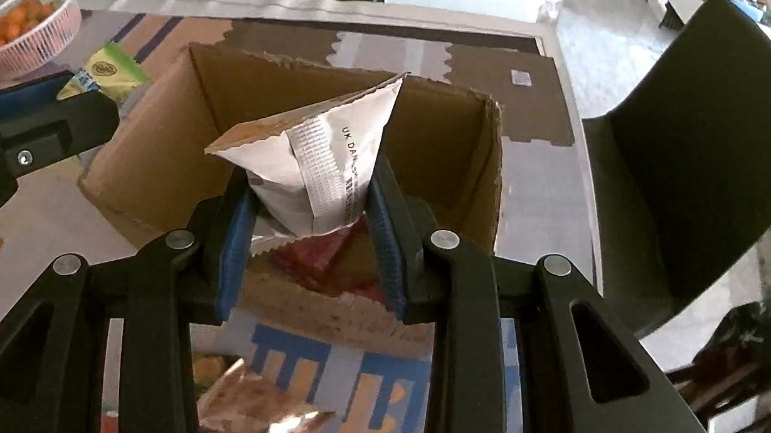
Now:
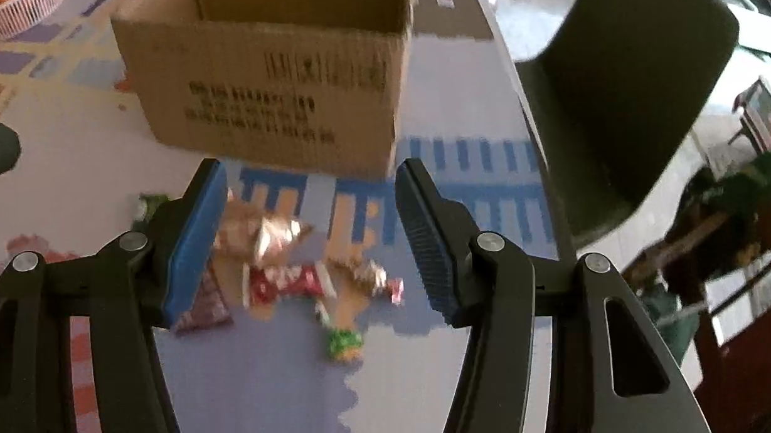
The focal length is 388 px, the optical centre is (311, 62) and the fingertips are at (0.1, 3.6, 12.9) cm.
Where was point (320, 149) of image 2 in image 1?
[351, 314]
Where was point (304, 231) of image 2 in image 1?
[317, 418]
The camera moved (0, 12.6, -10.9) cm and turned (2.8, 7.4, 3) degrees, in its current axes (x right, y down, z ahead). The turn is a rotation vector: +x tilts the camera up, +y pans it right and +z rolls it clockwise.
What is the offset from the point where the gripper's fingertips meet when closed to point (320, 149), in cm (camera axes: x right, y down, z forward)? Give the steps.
Same point in image 1: (351, 314)
Lens distortion: too large to triangulate
Estimated depth: about 31.5 cm
Right of the camera: about 0.8 cm
Down from the camera: about 7.2 cm
Offset = (right, down, depth) - fingertips = (0.8, 7.2, 31.5) - (0.1, 3.6, 12.9) = (0.7, 3.6, 18.6) cm
Between the fingers? no
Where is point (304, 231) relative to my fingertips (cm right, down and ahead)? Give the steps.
Same point in image 1: (317, 418)
Lens distortion: too large to triangulate
Estimated depth: about 28.1 cm
Right of the camera: about -0.5 cm
Down from the camera: about 13.2 cm
Offset = (right, down, depth) - fingertips = (-0.5, 13.2, 28.1) - (0.1, 3.6, 12.9) = (-0.6, 9.6, 15.2) cm
Between the fingers? no
